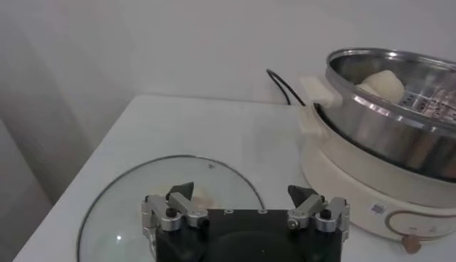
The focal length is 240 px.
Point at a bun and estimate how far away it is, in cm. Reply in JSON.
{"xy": [381, 85], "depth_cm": 41.2}
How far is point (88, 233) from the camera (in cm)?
34.1
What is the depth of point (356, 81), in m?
0.458
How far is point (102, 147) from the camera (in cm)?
49.8
